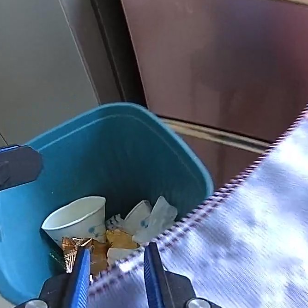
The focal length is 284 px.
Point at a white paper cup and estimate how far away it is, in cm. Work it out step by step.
Position in the image: (79, 219)
Edges: (42, 225), (104, 218)
Apparent size = √((104 - 42)² + (225 - 218)²) = 62 px
Physical size ≈ 8.2 cm
Distance = focal length × physical size / apparent size = 284 × 8.2 / 62 = 37.6 cm
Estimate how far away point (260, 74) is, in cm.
41.2
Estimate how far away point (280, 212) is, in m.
0.129
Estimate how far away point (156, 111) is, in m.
0.636
